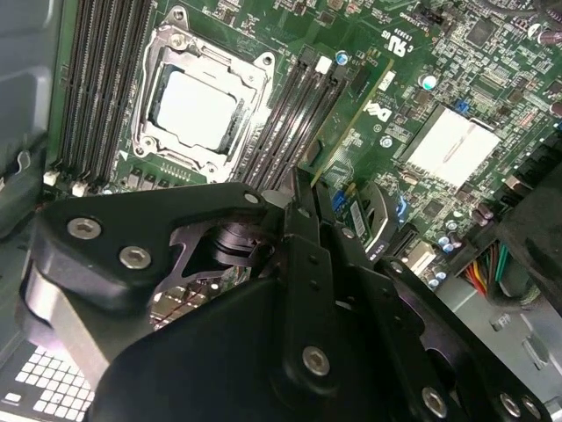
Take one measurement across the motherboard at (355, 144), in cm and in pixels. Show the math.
Actual size ≈ 33.8 cm
Endpoints: (49, 144), (540, 144)
Size in the image = 540 − 49 = 491 px
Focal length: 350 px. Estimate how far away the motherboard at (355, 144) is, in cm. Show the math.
Distance from the camera = focal length × actual size ÷ size in the image = 350 × 33.8 ÷ 491 = 24.1 cm
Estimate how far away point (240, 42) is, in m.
0.205
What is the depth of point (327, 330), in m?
0.072
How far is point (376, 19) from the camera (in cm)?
19.6
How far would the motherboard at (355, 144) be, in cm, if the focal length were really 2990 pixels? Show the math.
Distance from the camera = focal length × actual size ÷ size in the image = 2990 × 33.8 ÷ 491 = 205.8 cm
